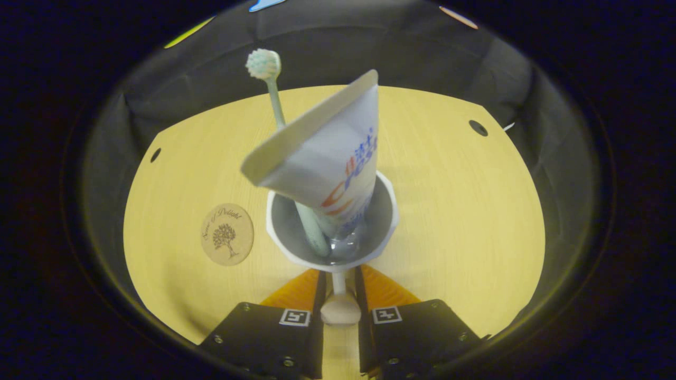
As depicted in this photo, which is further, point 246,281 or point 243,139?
point 243,139

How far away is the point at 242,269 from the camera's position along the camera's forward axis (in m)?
0.155

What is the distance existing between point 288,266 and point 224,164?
0.190m

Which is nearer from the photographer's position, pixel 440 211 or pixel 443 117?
pixel 440 211

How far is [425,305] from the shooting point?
62 mm

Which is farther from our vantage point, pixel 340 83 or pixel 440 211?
pixel 340 83

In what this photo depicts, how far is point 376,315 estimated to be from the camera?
61 mm

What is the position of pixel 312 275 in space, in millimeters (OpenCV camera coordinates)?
(-20, 73, 119)

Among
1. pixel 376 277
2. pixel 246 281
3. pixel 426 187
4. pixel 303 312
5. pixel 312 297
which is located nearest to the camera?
pixel 303 312

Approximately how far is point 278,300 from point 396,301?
7.1 cm

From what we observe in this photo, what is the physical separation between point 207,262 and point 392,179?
0.881 ft

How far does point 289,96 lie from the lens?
27.8 centimetres

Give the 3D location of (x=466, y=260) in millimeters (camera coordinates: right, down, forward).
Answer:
(160, 94, 152)

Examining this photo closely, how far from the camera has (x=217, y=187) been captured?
7.70 inches

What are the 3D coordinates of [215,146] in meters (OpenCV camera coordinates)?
(-0.217, -0.095, 0.228)

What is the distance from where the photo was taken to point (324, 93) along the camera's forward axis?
0.909 ft

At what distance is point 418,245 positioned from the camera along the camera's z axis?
16.4 centimetres

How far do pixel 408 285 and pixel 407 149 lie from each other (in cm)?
19.6

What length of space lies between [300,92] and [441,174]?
31.4 centimetres

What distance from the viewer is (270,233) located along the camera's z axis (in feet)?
0.269

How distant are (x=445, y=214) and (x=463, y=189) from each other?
0.188 feet

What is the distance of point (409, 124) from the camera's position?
0.235 metres

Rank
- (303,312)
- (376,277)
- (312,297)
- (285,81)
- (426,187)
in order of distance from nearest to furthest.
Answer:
(303,312) < (312,297) < (376,277) < (426,187) < (285,81)
